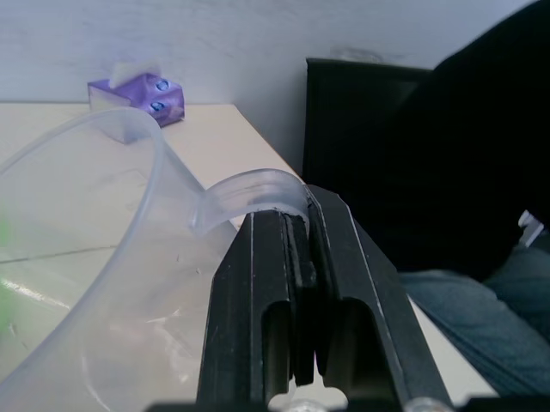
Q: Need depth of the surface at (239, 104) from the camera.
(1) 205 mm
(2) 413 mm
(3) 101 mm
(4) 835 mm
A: 4
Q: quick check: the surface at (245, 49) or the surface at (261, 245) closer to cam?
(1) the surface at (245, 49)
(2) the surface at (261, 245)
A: 2
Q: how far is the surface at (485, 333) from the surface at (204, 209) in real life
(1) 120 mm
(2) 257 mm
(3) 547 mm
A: 3
